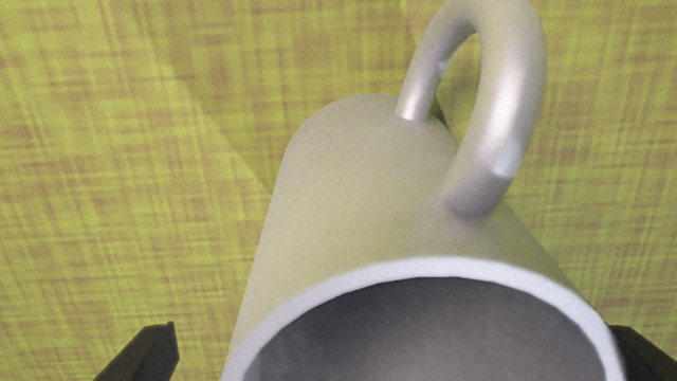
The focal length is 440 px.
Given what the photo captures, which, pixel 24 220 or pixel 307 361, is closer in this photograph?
pixel 307 361

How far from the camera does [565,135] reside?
158 millimetres

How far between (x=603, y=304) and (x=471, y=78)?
0.12m

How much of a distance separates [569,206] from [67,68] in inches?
7.39

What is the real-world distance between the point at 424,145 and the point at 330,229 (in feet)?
0.14

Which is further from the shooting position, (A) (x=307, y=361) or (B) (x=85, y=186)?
(B) (x=85, y=186)

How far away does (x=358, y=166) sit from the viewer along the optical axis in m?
0.09

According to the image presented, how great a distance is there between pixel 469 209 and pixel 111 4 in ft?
0.42

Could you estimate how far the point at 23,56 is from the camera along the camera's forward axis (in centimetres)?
14.3

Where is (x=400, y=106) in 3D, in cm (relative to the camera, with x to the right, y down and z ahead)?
(1.8, -2.4, 12.5)

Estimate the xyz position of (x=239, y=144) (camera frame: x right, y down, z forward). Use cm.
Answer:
(-3.6, -1.7, 15.7)

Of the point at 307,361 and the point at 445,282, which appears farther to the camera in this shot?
the point at 445,282

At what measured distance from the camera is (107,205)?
6.56 inches

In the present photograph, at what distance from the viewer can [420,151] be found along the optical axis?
0.10 meters

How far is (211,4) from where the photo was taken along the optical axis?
0.14 metres

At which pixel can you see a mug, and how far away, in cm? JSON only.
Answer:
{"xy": [405, 225], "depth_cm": 6.7}

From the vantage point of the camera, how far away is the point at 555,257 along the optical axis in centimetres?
18.0

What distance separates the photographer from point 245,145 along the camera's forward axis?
15.7 cm
